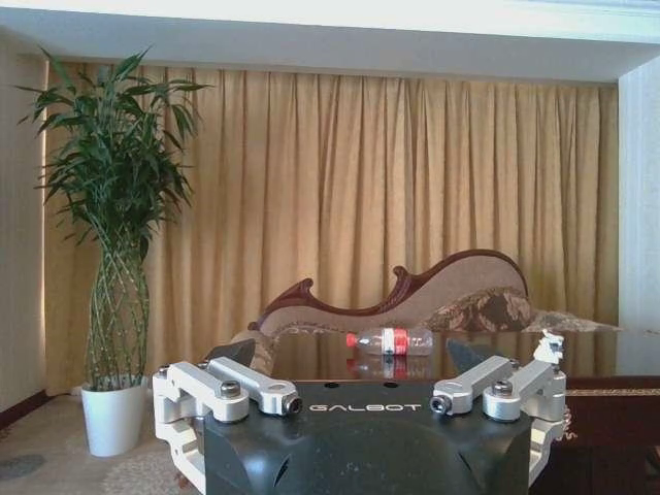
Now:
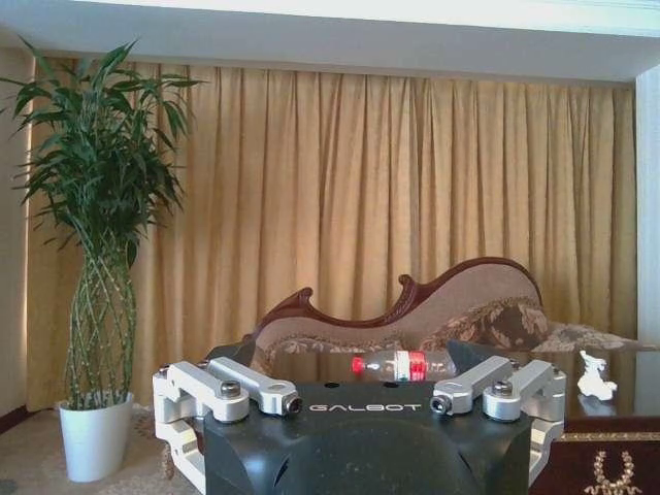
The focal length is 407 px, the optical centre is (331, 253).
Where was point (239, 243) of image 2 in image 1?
[243, 238]
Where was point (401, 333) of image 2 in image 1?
[395, 320]
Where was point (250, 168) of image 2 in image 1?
[253, 166]
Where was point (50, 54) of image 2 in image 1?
[64, 59]
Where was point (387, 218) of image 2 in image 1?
[383, 212]
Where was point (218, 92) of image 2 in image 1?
[222, 94]
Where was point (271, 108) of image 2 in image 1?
[273, 109]
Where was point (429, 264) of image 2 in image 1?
[423, 256]
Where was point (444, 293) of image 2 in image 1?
[436, 283]
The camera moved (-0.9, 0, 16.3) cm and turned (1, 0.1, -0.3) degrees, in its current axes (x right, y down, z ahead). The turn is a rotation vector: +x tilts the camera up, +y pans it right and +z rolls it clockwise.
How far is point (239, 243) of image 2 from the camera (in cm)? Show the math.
In image 1: (243, 238)
Lens distortion: small
With the camera's turn undone = (243, 238) rotated by (-1, -0.1, 0.3) degrees = (242, 245)
Parallax in x = 242 - 239 = 3 px, too small to triangulate
Depth ≈ 277.1 cm
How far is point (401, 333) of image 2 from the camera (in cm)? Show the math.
In image 1: (395, 320)
Lens distortion: small
With the camera's turn undone = (395, 320) rotated by (-1, -0.1, 0.3) degrees = (394, 328)
Parallax in x = 394 - 401 = -7 px, too small to triangulate
Depth ≈ 214.2 cm
